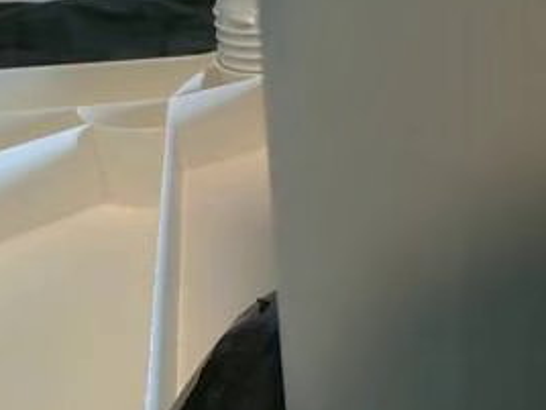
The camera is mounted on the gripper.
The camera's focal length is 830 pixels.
1. Say which is more distant from the camera: the spot at pixel (251,323) or the spot at pixel (534,3).
The spot at pixel (251,323).
2. Estimate the distance that separates the spot at pixel (298,343) and the spot at pixel (251,323). Measure in centimetres.
1.7 centimetres.
3. Which is nearer in depth, the spot at pixel (298,343) or the spot at pixel (33,70)?
The spot at pixel (298,343).
4. How far is the spot at pixel (492,1) from me, looking through this camera? Measure in centimetres.
4.5 centimetres.
5. Tell me how far it is between the spot at pixel (534,3) and the spot at pixel (33,70). Measure in centimetres.
34.3 centimetres.
6. Could you estimate how far the spot at pixel (86,111) is from the camera? Measure in centimetres.
32.5 centimetres.
7. Estimate how far the spot at pixel (86,111) lies from the spot at pixel (492,1) in the physical scene. Measure in centimetres.
29.2 centimetres.
